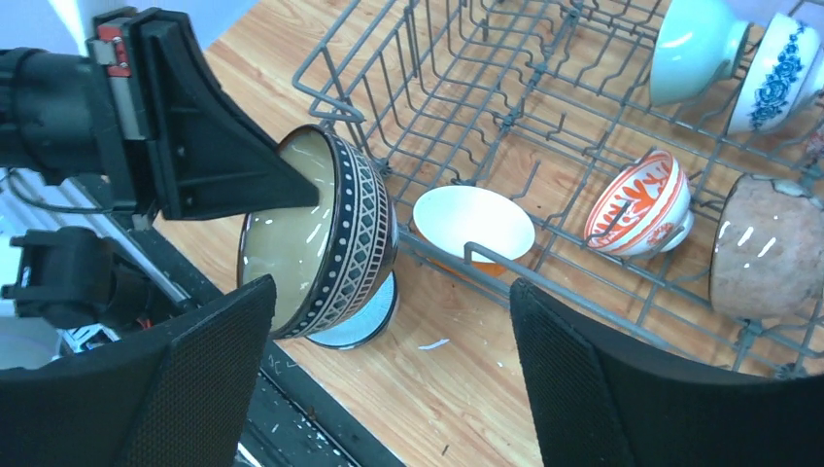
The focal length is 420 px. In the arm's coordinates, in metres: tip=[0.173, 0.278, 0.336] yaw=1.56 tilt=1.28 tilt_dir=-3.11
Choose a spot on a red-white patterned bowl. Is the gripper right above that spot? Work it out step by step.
Red-white patterned bowl: at (659, 206)
Spot straight below the gripper: (444, 370)
Error right in the picture ≈ 0.196 m
Error up in the picture ≈ 0.121 m
Picture right, in the arm's axes = (cos(yaw), sin(yaw)) = (cos(1.56), sin(1.56)) = (0.011, 1.000)
Picture up, in the arm's axes = (-sin(yaw), cos(yaw)) = (-1.000, 0.011)
Move = error right × picture right + error up × picture up = 0.196 × (0.011, 1.000) + 0.121 × (-1.000, 0.011) = (-0.119, 0.197) m
Goal = tip + move = (0.173, 0.278) + (-0.119, 0.197) = (0.054, 0.475) m
Distance to move = √((-0.119)² + 0.197²) = 0.230 m
Lined up (within 0.02 m)? 0.230 ≥ 0.02, so no
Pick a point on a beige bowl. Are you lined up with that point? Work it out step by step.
Beige bowl: at (768, 252)
Spot straight below the gripper: (444, 370)
Error right in the picture ≈ 0.257 m
Error up in the picture ≈ 0.071 m
Picture right, in the arm's axes = (cos(yaw), sin(yaw)) = (cos(1.56), sin(1.56)) = (0.011, 1.000)
Picture up, in the arm's axes = (-sin(yaw), cos(yaw)) = (-1.000, 0.011)
Move = error right × picture right + error up × picture up = 0.257 × (0.011, 1.000) + 0.071 × (-1.000, 0.011) = (-0.068, 0.258) m
Goal = tip + move = (0.173, 0.278) + (-0.068, 0.258) = (0.105, 0.536) m
Distance to move = √((-0.068)² + 0.258²) = 0.267 m
Lined up (within 0.02 m)? 0.267 ≥ 0.02, so no
